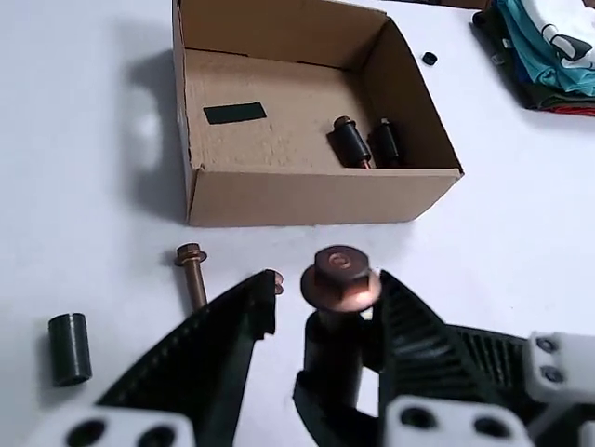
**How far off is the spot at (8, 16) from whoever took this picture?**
35.0 cm.

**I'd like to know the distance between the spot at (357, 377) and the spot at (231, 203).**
16.6 cm.

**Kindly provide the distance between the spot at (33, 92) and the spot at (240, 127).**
15.6 cm.

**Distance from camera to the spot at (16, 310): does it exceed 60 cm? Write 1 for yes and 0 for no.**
0

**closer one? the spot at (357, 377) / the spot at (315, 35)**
The spot at (357, 377).

